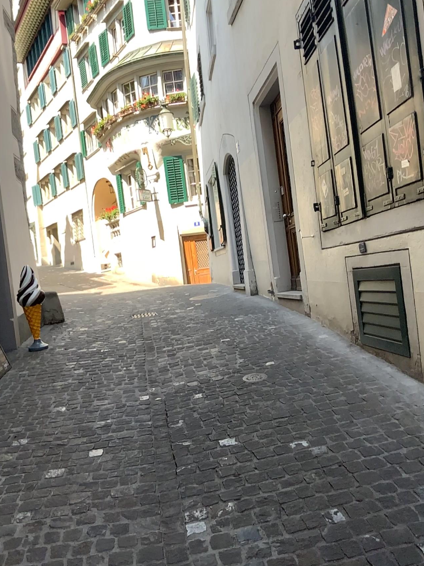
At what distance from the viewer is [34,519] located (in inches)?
95.6

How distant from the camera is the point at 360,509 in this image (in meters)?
2.21

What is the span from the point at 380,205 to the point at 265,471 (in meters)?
2.00

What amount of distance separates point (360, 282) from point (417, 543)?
2518mm

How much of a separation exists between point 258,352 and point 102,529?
262cm

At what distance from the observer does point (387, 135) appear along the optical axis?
342 cm

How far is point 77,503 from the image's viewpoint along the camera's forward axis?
252 centimetres

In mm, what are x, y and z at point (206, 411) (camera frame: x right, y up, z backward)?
(-37, -846, -3484)

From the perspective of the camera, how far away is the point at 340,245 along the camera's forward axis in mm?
4568

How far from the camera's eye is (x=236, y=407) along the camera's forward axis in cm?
350

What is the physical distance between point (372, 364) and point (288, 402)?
0.93 metres

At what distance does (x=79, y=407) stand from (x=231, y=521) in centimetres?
193

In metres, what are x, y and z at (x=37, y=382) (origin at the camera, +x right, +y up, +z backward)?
(-1.51, -0.86, -4.59)

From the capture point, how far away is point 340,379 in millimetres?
3766

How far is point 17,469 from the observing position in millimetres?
2965

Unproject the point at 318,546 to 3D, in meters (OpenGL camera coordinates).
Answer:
(0.40, -1.00, -2.01)

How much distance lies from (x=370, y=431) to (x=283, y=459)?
526 mm

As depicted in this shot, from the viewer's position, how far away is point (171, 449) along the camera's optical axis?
9.89ft
